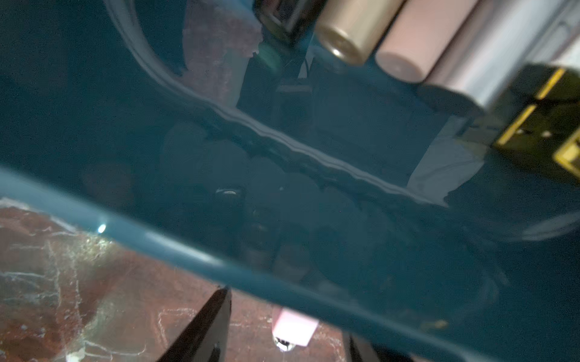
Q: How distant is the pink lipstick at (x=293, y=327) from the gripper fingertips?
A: ~20 mm.
